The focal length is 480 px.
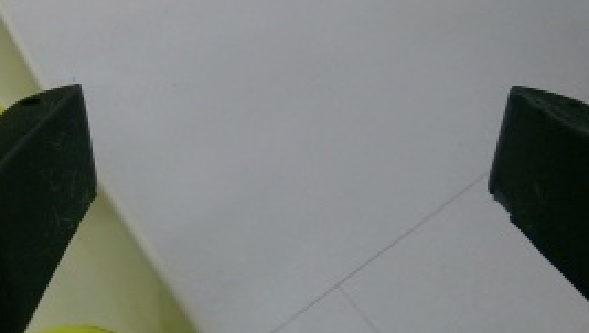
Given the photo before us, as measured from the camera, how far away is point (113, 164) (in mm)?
260

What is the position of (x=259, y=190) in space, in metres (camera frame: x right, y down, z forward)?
(-0.020, 0.014, 0.271)

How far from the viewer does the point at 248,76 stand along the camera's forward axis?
12.87 inches

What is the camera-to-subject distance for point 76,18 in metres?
0.329

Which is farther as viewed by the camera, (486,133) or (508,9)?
(508,9)

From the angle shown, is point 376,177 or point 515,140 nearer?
point 515,140

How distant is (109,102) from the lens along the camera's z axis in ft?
0.941

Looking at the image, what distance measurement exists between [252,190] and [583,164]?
20.4cm

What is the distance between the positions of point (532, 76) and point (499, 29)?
6.1 centimetres

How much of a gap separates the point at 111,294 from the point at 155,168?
0.272 ft

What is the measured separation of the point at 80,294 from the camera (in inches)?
8.26

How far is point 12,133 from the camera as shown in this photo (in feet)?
0.242

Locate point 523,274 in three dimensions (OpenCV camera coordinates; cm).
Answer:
(12.6, 5.9, 27.3)

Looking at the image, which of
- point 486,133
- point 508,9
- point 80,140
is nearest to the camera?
point 80,140

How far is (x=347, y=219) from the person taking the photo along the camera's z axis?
27.1 centimetres

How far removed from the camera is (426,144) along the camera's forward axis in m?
0.321

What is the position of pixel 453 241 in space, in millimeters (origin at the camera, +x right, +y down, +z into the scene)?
(88, 42, 276)

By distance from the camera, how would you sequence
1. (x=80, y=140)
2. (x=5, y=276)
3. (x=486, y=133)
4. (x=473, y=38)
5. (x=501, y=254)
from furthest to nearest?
(x=473, y=38)
(x=486, y=133)
(x=501, y=254)
(x=80, y=140)
(x=5, y=276)

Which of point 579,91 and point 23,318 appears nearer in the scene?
point 23,318

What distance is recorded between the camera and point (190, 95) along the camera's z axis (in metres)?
0.304

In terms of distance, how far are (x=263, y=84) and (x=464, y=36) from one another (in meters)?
0.195

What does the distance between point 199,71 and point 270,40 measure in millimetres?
65

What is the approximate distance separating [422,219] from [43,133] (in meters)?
0.237
